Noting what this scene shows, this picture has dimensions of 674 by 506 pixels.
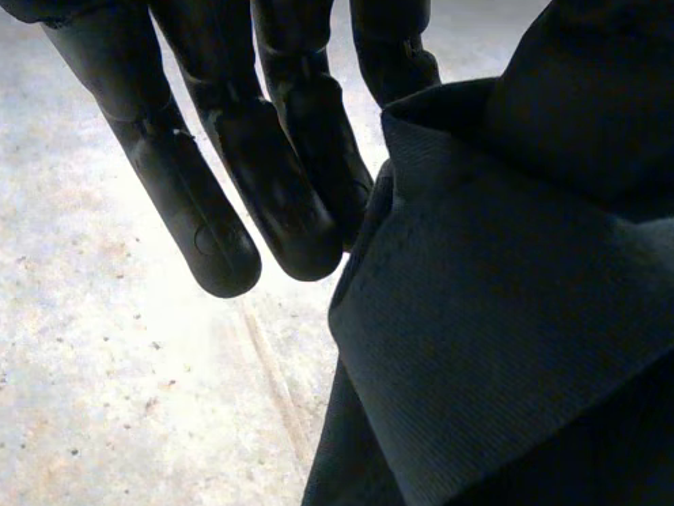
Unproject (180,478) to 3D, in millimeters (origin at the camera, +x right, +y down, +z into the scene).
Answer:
(-201, 289, 678)

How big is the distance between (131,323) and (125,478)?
8.69 inches

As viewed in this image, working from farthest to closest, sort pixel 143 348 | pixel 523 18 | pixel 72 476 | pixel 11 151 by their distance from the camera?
pixel 523 18
pixel 11 151
pixel 143 348
pixel 72 476

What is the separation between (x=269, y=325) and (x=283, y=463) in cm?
20.8

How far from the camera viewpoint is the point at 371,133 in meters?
1.084

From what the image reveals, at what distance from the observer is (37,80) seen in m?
1.052

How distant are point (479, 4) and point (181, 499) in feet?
4.262

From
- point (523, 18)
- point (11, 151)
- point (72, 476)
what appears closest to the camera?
point (72, 476)

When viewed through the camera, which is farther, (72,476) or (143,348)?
(143,348)

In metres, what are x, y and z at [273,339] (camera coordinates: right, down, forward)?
(-0.095, 0.131, 0.807)

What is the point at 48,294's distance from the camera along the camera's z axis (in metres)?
0.802

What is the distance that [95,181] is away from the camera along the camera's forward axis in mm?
933

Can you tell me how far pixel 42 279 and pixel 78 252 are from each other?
0.065 m

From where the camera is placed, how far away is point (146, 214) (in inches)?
35.79

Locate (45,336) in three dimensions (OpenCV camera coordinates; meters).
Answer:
(-0.409, 0.118, 0.764)

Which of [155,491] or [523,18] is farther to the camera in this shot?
[523,18]

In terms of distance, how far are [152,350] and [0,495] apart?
0.799 feet

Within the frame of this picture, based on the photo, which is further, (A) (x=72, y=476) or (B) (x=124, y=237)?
(B) (x=124, y=237)

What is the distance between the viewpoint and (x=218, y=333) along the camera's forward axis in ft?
2.629

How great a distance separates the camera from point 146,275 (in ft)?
2.761

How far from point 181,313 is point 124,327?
81 millimetres

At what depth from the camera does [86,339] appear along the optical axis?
0.769m

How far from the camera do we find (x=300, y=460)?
707 mm
